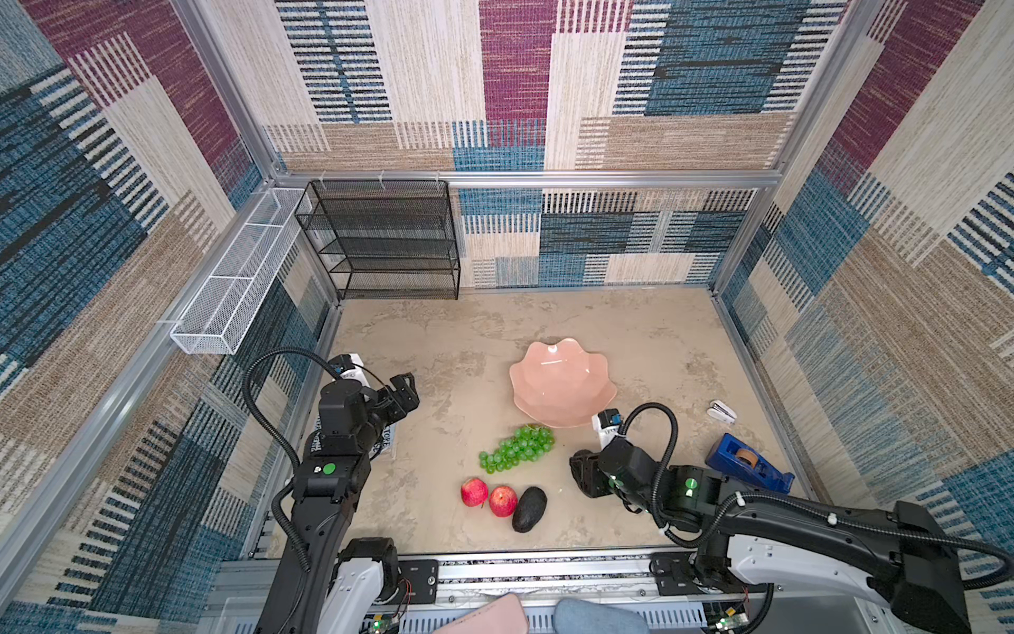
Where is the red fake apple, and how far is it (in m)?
(503, 500), 0.795 m
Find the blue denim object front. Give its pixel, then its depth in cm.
(572, 611), 69.4 cm
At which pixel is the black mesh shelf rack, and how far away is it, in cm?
(375, 239), 113.2 cm
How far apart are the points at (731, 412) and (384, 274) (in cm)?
100.9
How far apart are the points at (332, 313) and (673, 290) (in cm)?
107.2
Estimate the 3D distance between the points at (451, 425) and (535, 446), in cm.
20.8
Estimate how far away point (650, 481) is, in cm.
58.3
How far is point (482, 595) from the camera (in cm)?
73.6
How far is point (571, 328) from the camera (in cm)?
115.9
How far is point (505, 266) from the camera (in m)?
1.201
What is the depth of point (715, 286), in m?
1.252
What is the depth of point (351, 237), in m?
1.119
